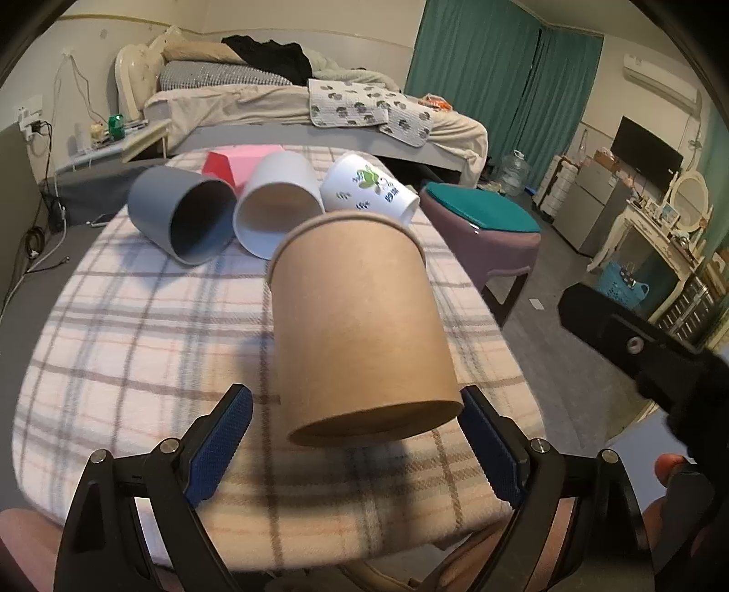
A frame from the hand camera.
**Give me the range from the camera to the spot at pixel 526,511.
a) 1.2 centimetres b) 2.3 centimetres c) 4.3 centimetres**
c

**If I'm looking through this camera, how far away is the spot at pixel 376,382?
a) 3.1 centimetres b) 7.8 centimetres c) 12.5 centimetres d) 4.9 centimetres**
b

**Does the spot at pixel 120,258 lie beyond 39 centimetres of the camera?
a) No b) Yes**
a

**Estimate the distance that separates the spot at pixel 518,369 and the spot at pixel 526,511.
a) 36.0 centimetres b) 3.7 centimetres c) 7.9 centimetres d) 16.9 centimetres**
d

